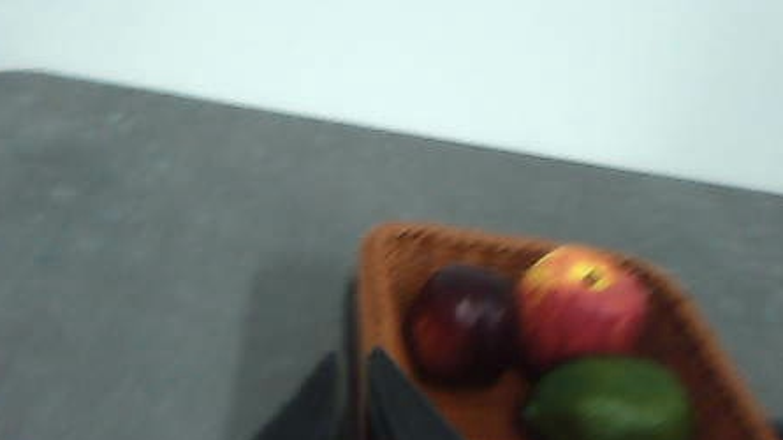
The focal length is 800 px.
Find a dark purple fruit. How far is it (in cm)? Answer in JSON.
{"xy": [461, 314], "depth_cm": 41.9}
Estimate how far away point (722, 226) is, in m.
0.735
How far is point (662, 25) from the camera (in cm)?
74.4
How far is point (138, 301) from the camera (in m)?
0.473
